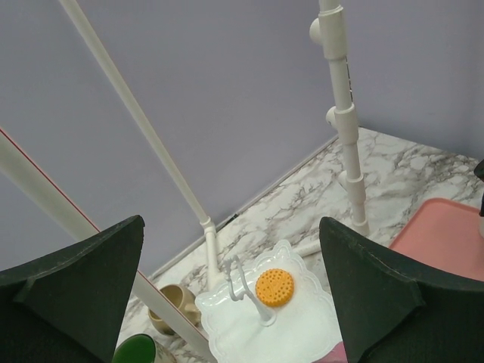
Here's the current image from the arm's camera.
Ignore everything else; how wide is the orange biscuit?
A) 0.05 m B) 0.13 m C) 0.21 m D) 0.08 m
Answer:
A
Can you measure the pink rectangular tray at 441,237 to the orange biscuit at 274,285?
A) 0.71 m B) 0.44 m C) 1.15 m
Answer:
B
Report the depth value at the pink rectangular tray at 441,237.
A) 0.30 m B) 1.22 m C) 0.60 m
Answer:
C
